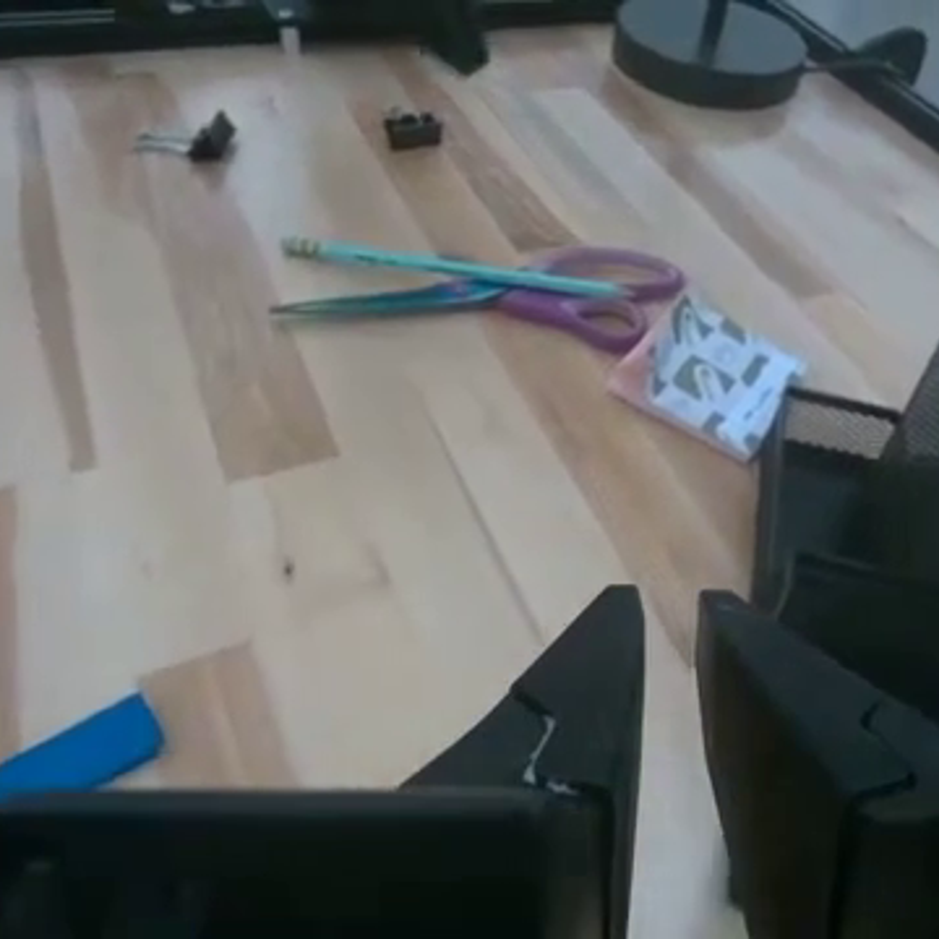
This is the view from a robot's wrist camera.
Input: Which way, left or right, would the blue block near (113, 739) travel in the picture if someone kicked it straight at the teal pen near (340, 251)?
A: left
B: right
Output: B
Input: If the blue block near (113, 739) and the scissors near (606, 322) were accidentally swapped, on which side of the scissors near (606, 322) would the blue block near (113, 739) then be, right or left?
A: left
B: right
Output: B
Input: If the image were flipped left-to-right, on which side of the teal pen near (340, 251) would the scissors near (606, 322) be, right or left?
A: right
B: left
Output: B
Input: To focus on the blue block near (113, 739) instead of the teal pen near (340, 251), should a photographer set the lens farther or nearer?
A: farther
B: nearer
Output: B
